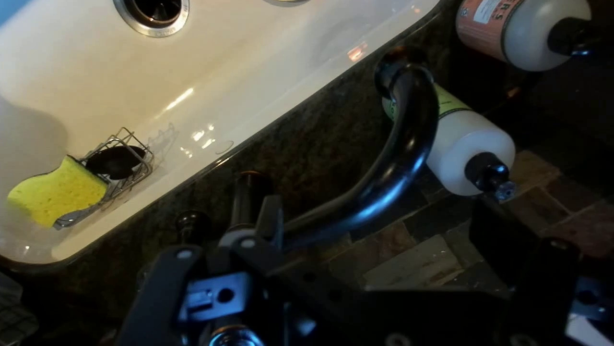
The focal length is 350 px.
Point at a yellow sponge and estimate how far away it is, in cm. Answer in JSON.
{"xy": [58, 192], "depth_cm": 51.0}
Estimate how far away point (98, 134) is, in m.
0.64
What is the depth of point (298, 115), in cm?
44.1
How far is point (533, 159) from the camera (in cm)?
36.6
